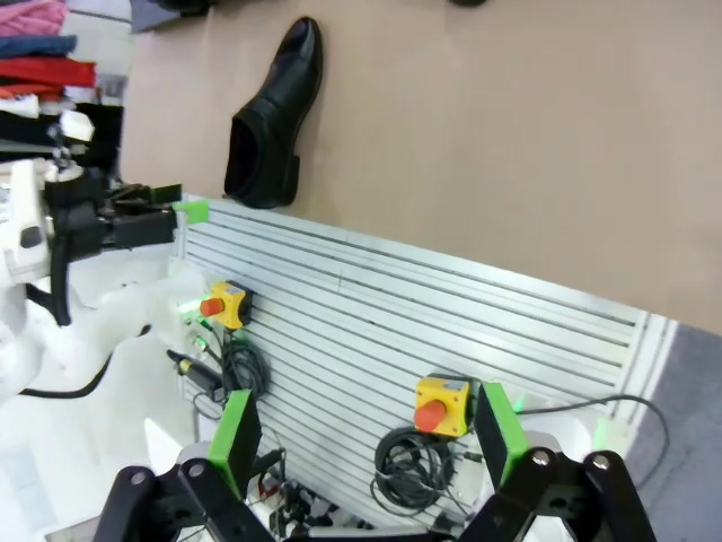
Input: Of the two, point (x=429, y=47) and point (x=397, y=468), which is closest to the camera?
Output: point (x=429, y=47)
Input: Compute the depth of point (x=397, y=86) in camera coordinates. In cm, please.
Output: 45.3
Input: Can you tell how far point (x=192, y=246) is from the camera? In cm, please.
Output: 94.4
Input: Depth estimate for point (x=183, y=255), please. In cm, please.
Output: 96.9
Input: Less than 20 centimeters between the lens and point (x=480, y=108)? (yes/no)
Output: No.
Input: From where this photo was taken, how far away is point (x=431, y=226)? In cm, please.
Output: 46.3
